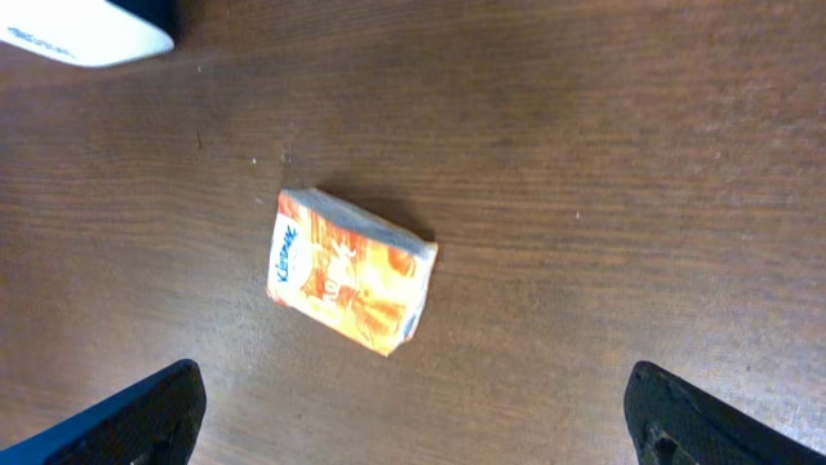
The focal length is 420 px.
Q1. Whether the orange packet is to the gripper's right. Reply YES or NO.
A1. NO

Q2. Along the approach direction, how far is the orange packet past the fingertips?
A2. 0.085 m

